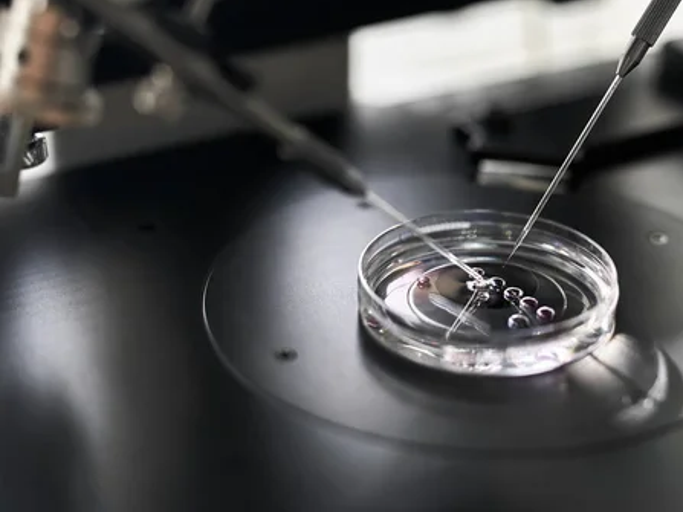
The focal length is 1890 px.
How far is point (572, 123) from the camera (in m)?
0.451
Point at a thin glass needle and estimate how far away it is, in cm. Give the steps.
Position in the image: (566, 165)
Opposite edges: (506, 262), (619, 75)
Size in pixels = √((619 - 506)² + (262 - 75)²) = 218 px
Actual size ≈ 4.3 cm
Distance from the camera = focal length · actual size / size in pixels = 1890 · 4.3 / 218 = 37.3 cm
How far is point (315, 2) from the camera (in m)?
0.467
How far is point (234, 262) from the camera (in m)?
0.393
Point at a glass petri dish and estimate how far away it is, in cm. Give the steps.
Position in the image: (488, 309)
Opposite edges: (359, 288), (616, 300)
Size in pixels = √((616 - 359)² + (300 - 288)²) = 257 px
Actual size ≈ 5.2 cm
Distance from the camera = focal length · actual size / size in pixels = 1890 · 5.2 / 257 = 38.2 cm
